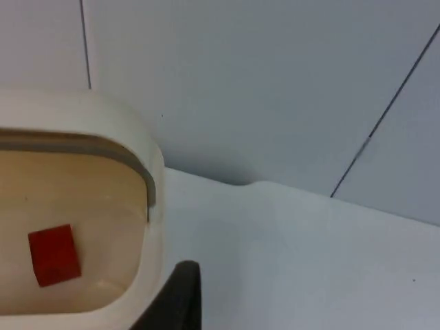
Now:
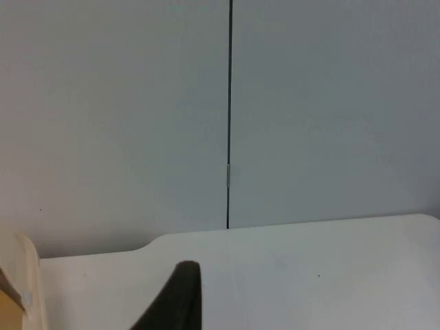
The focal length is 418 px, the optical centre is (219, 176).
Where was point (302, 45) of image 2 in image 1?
out of view
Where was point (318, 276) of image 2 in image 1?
[413, 280]
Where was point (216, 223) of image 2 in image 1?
[324, 188]
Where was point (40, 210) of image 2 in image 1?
[164, 117]
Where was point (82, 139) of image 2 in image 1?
[236, 63]
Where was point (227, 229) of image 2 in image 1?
[331, 198]
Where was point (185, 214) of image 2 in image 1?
[297, 169]
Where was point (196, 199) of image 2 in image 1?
[316, 159]
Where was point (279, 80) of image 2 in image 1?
out of view
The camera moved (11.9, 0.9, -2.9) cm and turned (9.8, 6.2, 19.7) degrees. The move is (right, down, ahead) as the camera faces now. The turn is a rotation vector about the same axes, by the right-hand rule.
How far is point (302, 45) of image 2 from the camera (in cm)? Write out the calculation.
Match in image 1: out of view, so can't triangulate
Depth by eye ≈ 53.2 cm
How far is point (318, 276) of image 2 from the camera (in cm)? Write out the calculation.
Match in image 1: (413, 280)
Lens distortion: small
Without the rotation = (413, 280) rotated by (-9.8, -6.2, -19.7) degrees = (403, 286)
Parallax in x = 403 - 318 = 85 px
Pixels from centre = 403 - 219 = 184 px
Depth = (focal length × move right - pixels from centre × move ahead) / parallax = (418 × 11.9 - 184 × (-2.9)) / 85 = (4974.2 - (-533.6)) / 85 = 5507.8 / 85 = 64.8 cm
